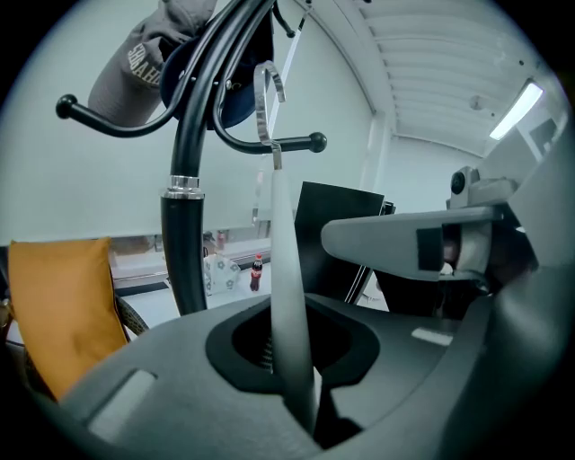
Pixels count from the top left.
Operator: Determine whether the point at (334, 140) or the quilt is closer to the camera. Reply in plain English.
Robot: No quilt in view, so I can't say.
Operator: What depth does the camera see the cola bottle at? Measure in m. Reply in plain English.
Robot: Seen from the camera, the cola bottle lies at a depth of 0.724 m.
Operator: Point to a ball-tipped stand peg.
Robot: (296, 142)
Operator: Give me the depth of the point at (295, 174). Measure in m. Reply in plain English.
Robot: Looking through the camera, the point at (295, 174) is about 0.874 m away.
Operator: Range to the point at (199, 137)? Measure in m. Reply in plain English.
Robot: The depth of the point at (199, 137) is 0.111 m.
